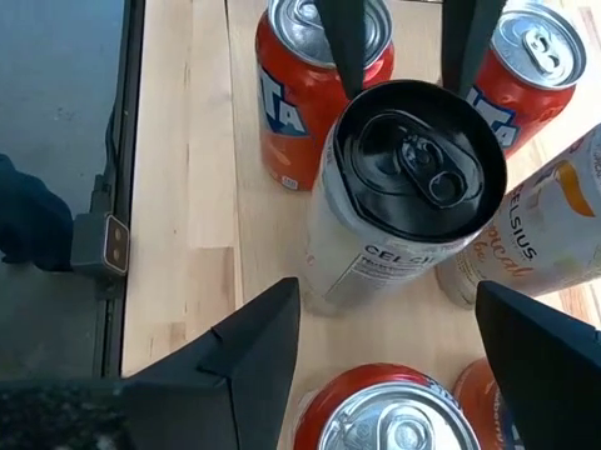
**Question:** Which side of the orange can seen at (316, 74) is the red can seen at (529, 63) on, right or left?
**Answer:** right

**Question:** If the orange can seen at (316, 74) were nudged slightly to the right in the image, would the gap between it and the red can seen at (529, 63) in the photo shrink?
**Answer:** yes

